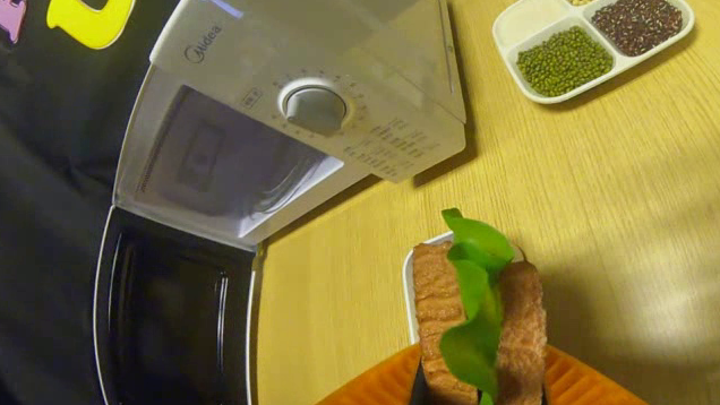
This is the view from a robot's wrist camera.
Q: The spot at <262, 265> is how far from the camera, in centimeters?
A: 56.5
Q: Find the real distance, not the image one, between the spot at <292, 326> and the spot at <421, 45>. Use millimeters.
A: 390
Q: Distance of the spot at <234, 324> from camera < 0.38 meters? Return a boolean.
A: False
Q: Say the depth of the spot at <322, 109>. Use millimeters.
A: 232
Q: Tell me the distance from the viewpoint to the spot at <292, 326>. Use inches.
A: 17.3
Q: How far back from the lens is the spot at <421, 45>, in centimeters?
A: 28.0
